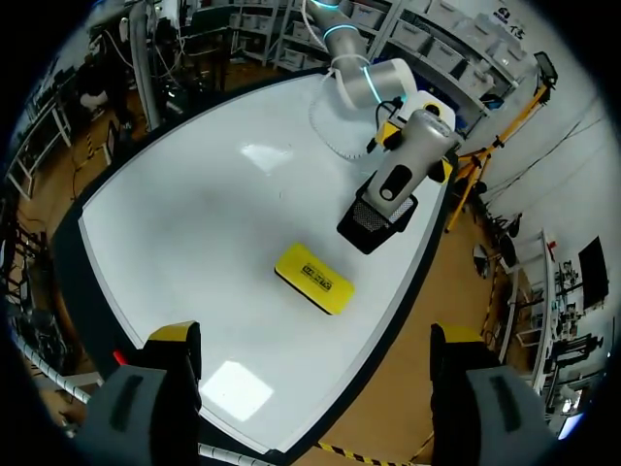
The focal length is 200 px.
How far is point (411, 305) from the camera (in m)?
0.323
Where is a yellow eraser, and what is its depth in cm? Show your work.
Pixel: (298, 267)
Edge pixels: (283, 255), (346, 304)
Size in pixels = sqrt((346 - 283)^2 + (304 - 255)^2) = 80 px
Actual size ≈ 10.8 cm
Distance from the camera = focal length * actual size / size in pixels = 200 * 10.8 / 80 = 27.0 cm
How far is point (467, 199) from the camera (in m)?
1.895
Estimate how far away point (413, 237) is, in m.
0.379
